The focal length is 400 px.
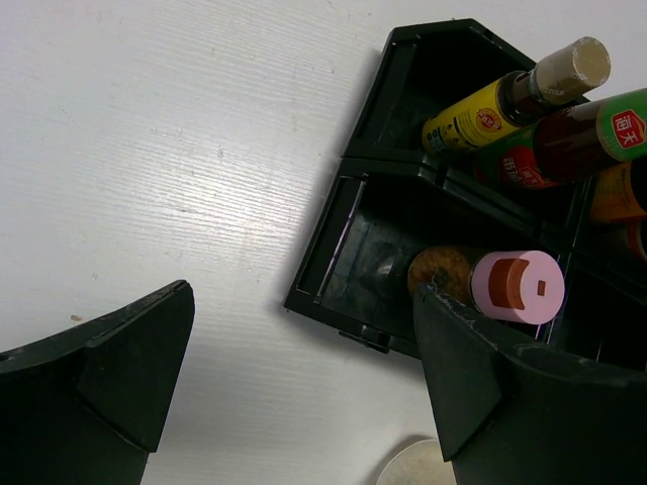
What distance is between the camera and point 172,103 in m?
0.294

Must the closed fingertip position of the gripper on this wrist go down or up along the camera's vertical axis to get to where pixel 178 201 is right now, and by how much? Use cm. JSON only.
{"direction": "up", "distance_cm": 5.0}

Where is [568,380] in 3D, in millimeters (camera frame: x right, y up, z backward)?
(37, -20, -57)

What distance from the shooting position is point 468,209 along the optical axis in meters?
0.278

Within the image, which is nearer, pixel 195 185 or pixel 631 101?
pixel 631 101

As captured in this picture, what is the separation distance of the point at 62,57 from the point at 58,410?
0.288 meters

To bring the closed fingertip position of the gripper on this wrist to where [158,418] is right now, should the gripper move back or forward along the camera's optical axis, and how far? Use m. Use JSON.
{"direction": "back", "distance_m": 0.030}

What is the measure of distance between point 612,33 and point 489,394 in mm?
535

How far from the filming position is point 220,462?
0.288 metres

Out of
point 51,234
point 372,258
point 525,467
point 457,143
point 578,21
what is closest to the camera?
point 525,467

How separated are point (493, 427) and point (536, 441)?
0.016 metres

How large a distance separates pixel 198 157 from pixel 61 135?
0.092 meters

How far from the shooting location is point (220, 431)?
289 millimetres

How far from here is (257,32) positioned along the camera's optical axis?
317 mm

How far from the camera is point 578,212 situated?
0.305m

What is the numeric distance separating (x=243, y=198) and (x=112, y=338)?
0.725 ft

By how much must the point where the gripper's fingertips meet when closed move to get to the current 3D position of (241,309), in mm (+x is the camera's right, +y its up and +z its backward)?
(-51, -31, -150)

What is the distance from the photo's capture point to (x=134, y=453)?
0.104m

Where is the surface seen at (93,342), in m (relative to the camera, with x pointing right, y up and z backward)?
(-0.050, -0.021, -0.088)

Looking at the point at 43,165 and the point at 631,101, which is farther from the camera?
the point at 43,165

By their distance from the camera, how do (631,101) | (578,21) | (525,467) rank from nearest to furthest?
(525,467)
(631,101)
(578,21)

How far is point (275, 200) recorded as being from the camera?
313 mm

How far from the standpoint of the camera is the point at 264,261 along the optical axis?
0.307 meters

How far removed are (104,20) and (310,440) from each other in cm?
34.9

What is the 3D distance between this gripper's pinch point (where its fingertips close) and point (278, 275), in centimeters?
16.2

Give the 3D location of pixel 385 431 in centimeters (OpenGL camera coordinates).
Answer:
(5.8, -15.4, -32.8)

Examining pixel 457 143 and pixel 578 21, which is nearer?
pixel 457 143
